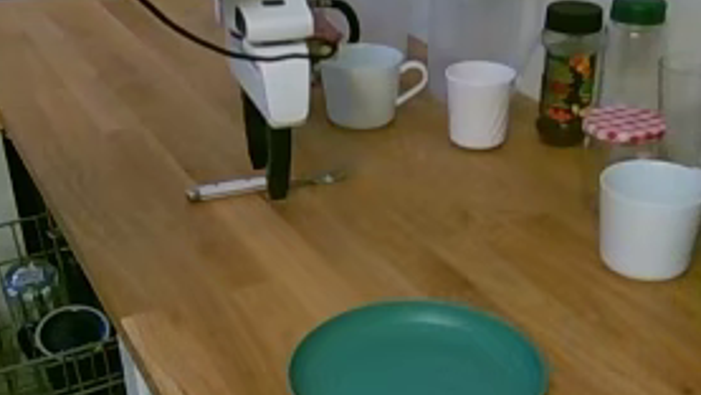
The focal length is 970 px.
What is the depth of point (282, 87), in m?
0.909
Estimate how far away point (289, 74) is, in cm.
90.7
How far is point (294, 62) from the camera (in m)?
0.906
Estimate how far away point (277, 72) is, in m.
0.903
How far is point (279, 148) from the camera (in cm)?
98.4
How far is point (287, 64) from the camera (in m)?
0.904
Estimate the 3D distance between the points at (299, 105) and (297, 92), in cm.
1.2
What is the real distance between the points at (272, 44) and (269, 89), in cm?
4.2
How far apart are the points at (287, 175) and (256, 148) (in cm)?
9.2
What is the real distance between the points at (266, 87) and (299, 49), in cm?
4.7
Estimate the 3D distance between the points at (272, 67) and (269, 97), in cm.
2.8
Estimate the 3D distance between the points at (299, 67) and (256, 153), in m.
0.192
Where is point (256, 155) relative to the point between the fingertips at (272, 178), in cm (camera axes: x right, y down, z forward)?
-2.0, -2.9, 2.4
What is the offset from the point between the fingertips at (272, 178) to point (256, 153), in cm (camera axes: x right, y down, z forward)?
-2.0, -3.2, 2.3
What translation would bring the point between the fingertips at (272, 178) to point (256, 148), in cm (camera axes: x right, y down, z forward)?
-1.9, -3.7, 1.9
